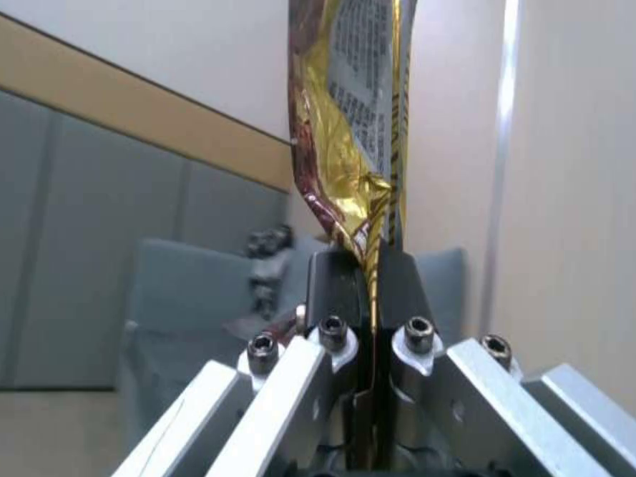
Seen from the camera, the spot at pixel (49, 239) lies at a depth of 4.9 feet.
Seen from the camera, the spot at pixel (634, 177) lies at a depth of 2.6 feet.
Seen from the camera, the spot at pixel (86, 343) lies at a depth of 5.1 feet.
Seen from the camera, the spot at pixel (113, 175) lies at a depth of 5.2 feet.
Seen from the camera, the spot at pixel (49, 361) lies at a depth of 5.0 feet.
